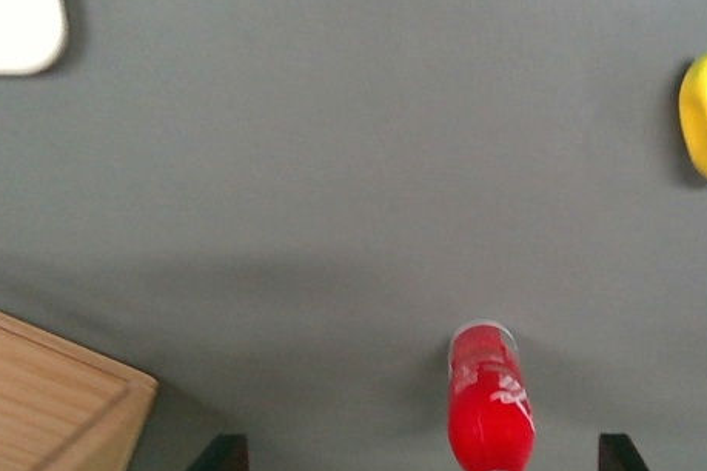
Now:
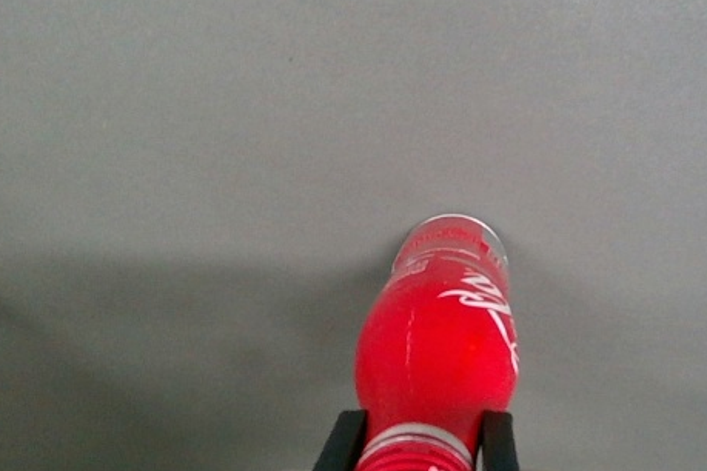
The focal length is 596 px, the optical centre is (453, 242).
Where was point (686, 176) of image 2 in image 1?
[622, 281]
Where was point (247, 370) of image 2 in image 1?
[356, 424]
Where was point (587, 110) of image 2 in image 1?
[554, 248]
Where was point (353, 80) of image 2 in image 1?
[407, 247]
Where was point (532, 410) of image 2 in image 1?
[539, 433]
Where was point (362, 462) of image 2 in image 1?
on the gripper
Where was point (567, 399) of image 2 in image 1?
[562, 424]
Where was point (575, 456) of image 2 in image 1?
[571, 460]
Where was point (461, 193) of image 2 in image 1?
[480, 306]
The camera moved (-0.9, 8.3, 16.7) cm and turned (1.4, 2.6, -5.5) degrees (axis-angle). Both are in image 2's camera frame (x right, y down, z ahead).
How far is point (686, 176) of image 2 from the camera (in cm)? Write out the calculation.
Match in image 1: (622, 281)
Lens distortion: small
Corrected for the turn = (622, 281) rotated by (-1.4, -2.6, 5.5) degrees = (588, 310)
Disparity in y = 310 - 176 = 134 px
Pixels from centre = 310 - 242 = 68 px
Depth = (focal length * move down - pixels from centre * move ahead) / disparity = (596 * 8.3 - 68 * 16.7) / 134 = (4946.8 - 1135.6) / 134 = 3811.2 / 134 = 28.4 cm
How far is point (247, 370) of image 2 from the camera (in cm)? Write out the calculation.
Match in image 1: (356, 424)
Lens distortion: small
Corrected for the turn = (356, 424) rotated by (-1.4, -2.6, 5.5) degrees = (309, 430)
Disparity in x = 309 - 247 = 62 px
Pixels from centre = 309 - 453 = -144 px
Depth = (focal length * move right - pixels from centre * move ahead) / disparity = (596 * (-0.9) - (-144) * 16.7) / 62 = (-536.4 - (-2404.8)) / 62 = 1868.4 / 62 = 30.1 cm
